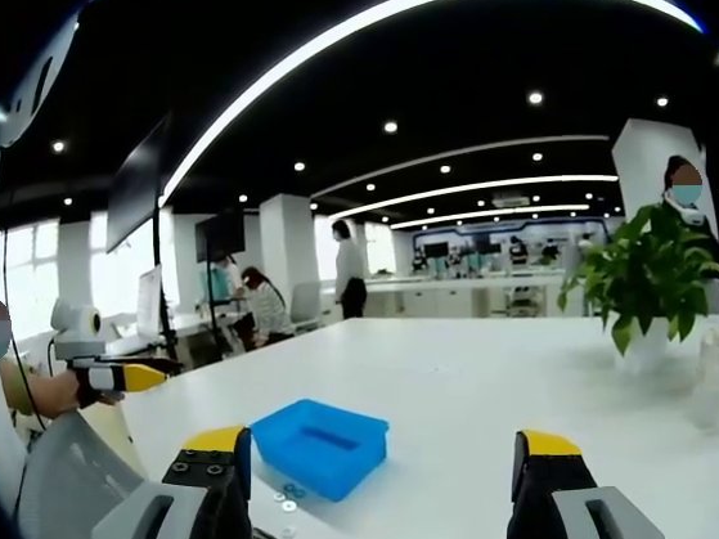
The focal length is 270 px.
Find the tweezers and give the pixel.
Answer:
(263, 538)

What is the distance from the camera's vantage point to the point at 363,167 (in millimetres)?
4068

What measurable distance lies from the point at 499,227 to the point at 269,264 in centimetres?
430.4

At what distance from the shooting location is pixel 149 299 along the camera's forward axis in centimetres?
75.9

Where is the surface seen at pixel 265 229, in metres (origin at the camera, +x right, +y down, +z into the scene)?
(-1.623, -0.713, 4.474)

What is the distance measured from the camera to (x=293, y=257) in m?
4.34

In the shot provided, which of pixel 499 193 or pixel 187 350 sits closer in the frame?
pixel 187 350

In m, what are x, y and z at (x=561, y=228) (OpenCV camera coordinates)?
(3.724, -0.899, 4.010)

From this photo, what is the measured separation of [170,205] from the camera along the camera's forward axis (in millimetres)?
3696

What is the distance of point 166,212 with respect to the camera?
363.1 centimetres

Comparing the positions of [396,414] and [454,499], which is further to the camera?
[396,414]

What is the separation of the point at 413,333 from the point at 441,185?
4.53 m

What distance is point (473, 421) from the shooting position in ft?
1.13

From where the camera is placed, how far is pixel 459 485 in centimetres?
21.4

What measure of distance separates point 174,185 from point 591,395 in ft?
13.41

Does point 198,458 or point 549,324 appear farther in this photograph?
point 549,324

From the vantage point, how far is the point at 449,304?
106.33 inches

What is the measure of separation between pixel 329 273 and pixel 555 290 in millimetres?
4298
